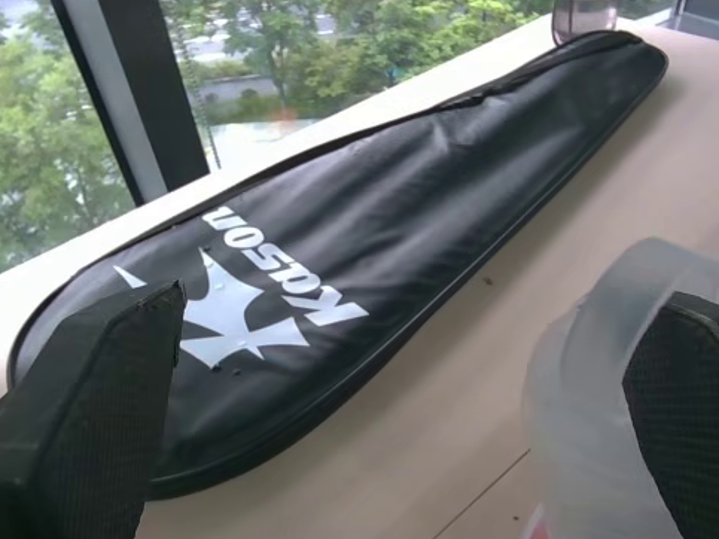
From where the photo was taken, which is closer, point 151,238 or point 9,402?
point 9,402

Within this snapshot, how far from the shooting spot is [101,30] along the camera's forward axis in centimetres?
55.3

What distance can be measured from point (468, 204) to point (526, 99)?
14.2 cm

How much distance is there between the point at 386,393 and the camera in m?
0.328

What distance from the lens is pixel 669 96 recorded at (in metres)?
0.528

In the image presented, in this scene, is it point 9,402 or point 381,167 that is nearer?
point 9,402

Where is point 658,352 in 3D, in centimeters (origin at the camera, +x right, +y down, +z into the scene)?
(4.5, 1.3, 9.1)

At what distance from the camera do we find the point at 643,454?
0.097 metres

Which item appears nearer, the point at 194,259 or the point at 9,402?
the point at 9,402

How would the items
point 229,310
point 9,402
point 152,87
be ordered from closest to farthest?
point 9,402, point 229,310, point 152,87

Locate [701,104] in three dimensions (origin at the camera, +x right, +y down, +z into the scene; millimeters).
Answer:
(294, -142, 515)

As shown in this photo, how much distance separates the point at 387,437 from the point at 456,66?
423 mm

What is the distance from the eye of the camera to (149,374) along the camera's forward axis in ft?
0.272

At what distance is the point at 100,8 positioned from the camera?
52.4cm

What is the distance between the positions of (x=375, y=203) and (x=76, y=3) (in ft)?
1.282

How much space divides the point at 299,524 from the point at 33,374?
0.238 m

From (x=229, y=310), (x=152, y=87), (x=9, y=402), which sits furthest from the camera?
(x=152, y=87)

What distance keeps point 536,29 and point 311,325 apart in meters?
0.466

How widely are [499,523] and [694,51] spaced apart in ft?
1.730

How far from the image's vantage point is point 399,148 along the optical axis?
0.445 m

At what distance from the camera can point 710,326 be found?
0.080m

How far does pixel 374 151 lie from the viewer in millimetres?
446

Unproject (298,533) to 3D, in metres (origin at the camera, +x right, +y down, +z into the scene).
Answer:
(-0.029, 0.124, 0.275)
